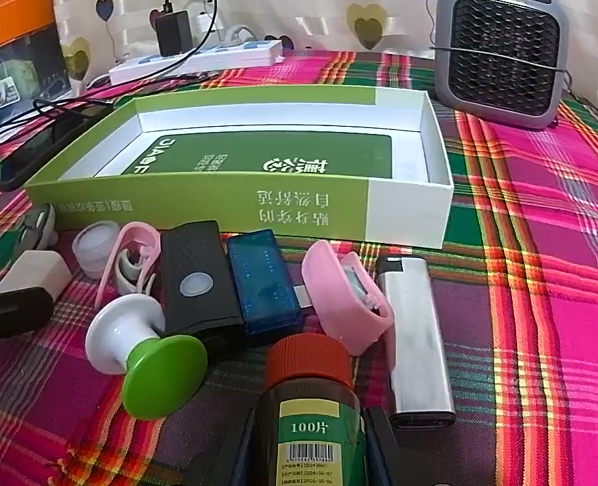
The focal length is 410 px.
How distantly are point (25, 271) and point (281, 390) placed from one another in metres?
0.148

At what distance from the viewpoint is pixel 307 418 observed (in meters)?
0.091

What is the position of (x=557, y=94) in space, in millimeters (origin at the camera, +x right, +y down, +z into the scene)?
(220, -141, 284)

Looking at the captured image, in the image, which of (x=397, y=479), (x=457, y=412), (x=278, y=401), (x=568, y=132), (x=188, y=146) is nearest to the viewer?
(x=397, y=479)

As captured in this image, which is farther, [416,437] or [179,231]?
[179,231]

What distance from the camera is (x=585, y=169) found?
264mm

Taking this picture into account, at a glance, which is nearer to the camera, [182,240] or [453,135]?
[182,240]

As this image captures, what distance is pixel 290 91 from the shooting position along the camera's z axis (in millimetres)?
294

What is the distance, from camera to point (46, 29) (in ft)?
1.589

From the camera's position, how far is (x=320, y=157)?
261mm

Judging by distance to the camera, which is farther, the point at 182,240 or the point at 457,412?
the point at 182,240

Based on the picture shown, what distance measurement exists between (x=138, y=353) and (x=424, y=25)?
57.8 cm

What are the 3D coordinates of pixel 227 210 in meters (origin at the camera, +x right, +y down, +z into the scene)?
(-0.035, -0.016, 0.194)

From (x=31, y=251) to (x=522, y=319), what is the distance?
0.775 feet

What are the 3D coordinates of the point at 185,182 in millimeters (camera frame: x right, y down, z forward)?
(-54, -30, 188)

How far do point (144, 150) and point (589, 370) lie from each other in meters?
0.321

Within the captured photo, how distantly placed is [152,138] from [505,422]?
318 mm

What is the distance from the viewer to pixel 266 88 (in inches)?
11.69

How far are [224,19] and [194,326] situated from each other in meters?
0.589

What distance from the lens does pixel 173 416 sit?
12.5 cm

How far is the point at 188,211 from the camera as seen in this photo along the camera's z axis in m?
0.199

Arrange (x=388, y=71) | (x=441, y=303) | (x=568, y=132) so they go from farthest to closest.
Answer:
(x=388, y=71) > (x=568, y=132) > (x=441, y=303)

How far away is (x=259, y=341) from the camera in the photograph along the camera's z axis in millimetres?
145
